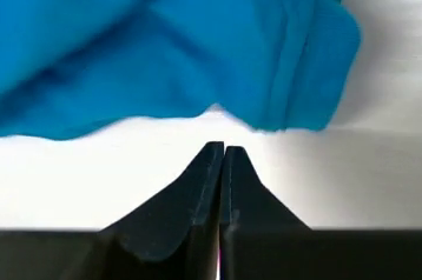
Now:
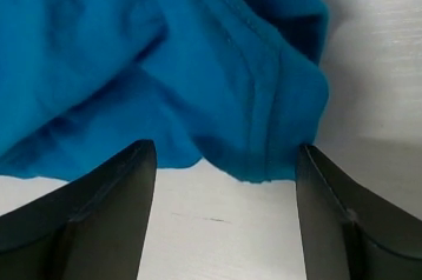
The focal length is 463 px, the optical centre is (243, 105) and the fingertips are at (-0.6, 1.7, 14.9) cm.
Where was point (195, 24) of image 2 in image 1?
out of view
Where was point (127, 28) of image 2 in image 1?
out of view
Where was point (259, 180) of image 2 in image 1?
[275, 129]
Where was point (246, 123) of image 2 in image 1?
[272, 67]
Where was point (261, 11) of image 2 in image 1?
out of view
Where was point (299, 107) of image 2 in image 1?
[331, 52]
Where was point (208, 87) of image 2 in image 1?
[231, 25]
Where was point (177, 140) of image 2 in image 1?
[186, 88]
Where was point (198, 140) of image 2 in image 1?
[211, 87]
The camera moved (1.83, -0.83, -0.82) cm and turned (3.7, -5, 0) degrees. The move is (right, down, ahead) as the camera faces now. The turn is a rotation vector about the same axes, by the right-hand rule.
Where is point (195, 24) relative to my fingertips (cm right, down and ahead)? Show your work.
Same point in image 1: out of view, so can't triangulate
Depth by eye ≈ 13.3 cm
Right of the camera = (x - centre x) × depth / focal length = (195 - 243) × 13.3 / 463 = -1.4 cm
Down from the camera = (y - centre y) × depth / focal length = (24 - 105) × 13.3 / 463 = -2.3 cm
Offset = (right, down, depth) - fingertips = (-1.4, -2.3, 13.3) - (-0.6, 1.7, 14.9) = (-0.8, -4.0, -1.6) cm
Is that point where the fingertips would close? no
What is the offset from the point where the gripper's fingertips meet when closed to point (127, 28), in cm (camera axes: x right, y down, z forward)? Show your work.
Same point in image 1: out of view, so can't triangulate
Depth by eye ≈ 14.8 cm
Right of the camera = (x - centre x) × depth / focal length = (127 - 243) × 14.8 / 463 = -3.7 cm
Down from the camera = (y - centre y) × depth / focal length = (28 - 105) × 14.8 / 463 = -2.5 cm
Offset = (right, down, depth) - fingertips = (-3.7, -2.5, 14.8) - (-0.6, 1.7, 14.9) = (-3.1, -4.2, -0.1) cm
Is that point where the fingertips would close? no
